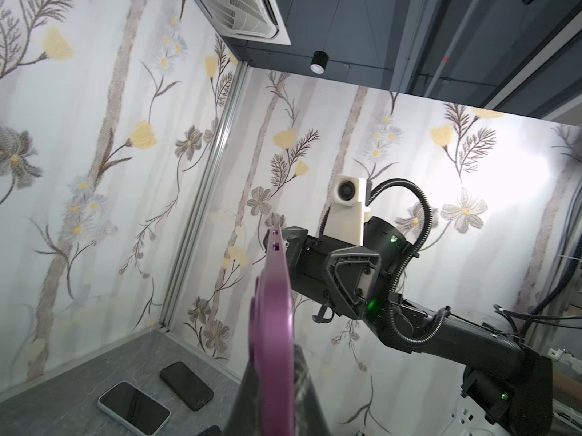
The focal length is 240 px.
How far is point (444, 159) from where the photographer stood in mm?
719

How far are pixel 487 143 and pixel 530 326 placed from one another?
1.460 feet

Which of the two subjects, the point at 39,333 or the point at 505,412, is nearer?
the point at 505,412

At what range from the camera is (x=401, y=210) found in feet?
2.409

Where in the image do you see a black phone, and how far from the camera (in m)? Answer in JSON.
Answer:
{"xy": [187, 386], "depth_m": 0.642}

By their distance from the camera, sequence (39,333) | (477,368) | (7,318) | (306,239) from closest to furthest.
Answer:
1. (306,239)
2. (477,368)
3. (7,318)
4. (39,333)

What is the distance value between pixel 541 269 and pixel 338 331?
0.542 m

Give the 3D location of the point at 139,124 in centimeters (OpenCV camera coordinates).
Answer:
(-39.4, -22.7, 60.6)

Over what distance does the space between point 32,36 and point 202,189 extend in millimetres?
550

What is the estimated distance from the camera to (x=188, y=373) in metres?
0.682

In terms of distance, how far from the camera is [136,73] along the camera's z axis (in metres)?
0.562

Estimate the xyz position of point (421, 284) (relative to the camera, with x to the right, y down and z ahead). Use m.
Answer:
(0.368, 0.176, 0.717)

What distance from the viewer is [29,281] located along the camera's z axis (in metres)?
0.485

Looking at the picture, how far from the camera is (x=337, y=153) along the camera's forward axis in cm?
79.4

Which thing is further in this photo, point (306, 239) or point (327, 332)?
point (327, 332)

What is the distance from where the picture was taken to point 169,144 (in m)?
0.712

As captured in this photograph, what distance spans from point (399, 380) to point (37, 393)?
880 mm

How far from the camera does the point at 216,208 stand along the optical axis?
2.932 feet

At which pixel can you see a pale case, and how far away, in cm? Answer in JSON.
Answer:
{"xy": [134, 407], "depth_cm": 53.2}
